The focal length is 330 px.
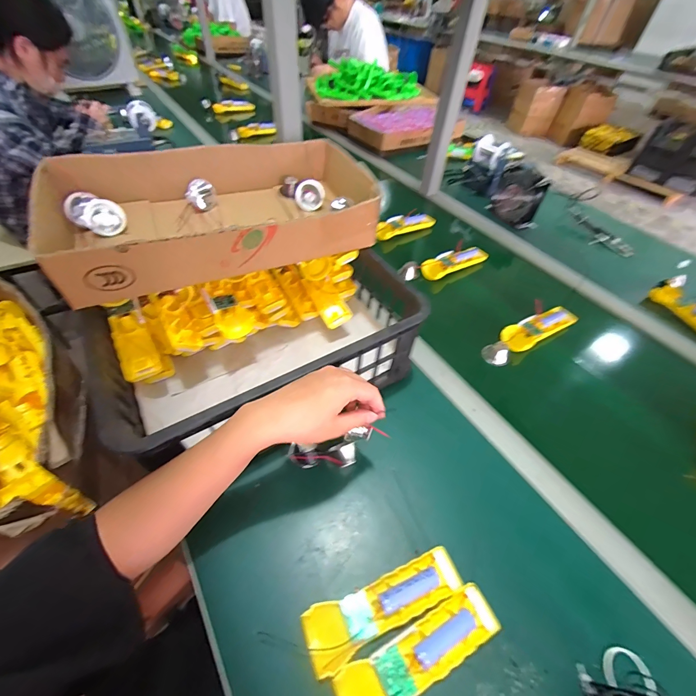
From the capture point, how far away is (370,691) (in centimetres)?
28.5

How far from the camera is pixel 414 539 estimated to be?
385 millimetres

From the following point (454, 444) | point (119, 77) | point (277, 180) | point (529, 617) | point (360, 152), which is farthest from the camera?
point (119, 77)

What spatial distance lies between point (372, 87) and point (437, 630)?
62.59 inches

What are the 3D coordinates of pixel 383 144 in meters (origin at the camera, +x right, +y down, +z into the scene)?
(0.120, -0.684, 1.096)

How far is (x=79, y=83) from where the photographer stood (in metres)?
1.090

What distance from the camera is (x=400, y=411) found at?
0.491 metres

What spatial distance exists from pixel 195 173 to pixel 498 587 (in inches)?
27.25

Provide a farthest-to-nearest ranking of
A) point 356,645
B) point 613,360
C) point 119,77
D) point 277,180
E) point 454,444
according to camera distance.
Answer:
point 119,77
point 613,360
point 277,180
point 454,444
point 356,645

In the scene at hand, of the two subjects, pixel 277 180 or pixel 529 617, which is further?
pixel 277 180

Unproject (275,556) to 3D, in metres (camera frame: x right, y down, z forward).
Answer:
(-0.081, 0.233, 0.364)

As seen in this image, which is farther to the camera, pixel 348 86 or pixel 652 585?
pixel 348 86

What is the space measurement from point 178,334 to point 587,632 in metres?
0.576

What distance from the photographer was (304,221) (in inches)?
16.87

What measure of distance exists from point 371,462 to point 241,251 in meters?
0.326

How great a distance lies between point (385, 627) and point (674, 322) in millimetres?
798

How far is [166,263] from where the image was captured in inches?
15.27

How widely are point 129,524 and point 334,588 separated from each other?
0.215 metres

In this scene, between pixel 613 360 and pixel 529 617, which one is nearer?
pixel 529 617

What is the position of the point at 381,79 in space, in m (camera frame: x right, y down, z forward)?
(0.130, -1.051, 1.280)

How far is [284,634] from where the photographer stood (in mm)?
321

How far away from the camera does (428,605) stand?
0.332 metres

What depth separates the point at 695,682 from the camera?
308mm
